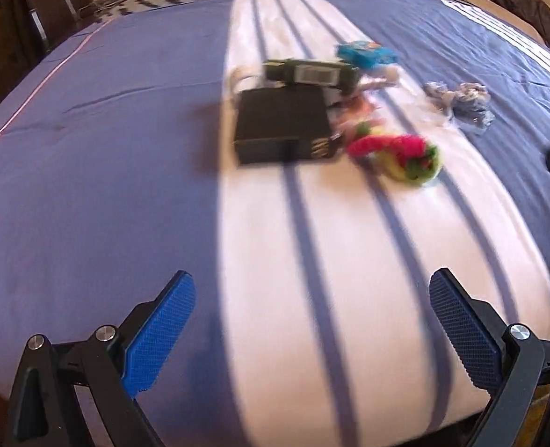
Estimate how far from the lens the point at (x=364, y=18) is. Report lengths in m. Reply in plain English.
Measured from the camera, the point at (x=364, y=18) is 0.390 metres away.

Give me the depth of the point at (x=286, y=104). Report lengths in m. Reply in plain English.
The depth at the point at (x=286, y=104) is 0.205 metres.

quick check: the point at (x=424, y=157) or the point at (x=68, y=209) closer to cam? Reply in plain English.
From the camera's viewpoint, the closer of the point at (x=424, y=157) and the point at (x=68, y=209) is the point at (x=424, y=157).

